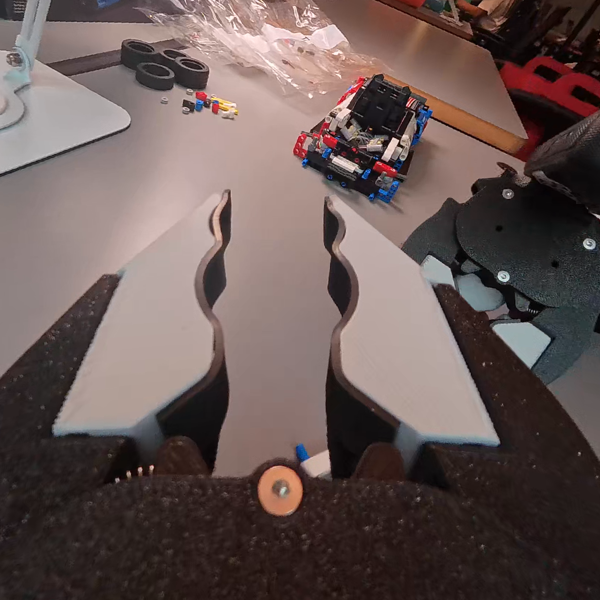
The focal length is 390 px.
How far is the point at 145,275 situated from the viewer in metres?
0.093

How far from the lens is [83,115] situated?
32.2 centimetres

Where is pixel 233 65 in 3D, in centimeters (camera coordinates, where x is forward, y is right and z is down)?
(53.4, -9.9, -35.7)

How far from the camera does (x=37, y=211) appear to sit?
24.4 centimetres

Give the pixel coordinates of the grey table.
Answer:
(162, 222)

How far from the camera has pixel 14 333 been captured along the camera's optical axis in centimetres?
19.5

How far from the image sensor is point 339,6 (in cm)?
106.8

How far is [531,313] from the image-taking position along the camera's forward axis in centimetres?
21.1

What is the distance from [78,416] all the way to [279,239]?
0.259 m

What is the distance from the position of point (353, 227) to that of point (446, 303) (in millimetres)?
35

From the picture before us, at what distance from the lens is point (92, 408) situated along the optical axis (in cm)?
6.8

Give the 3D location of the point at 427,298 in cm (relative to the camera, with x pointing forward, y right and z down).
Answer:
(9.2, 2.9, -0.2)

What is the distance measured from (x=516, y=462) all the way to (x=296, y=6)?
2.493ft

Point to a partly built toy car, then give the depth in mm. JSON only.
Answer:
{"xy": [362, 139], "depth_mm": 425}

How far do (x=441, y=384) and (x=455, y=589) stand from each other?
3.1 cm

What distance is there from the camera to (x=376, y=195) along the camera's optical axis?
16.03 inches
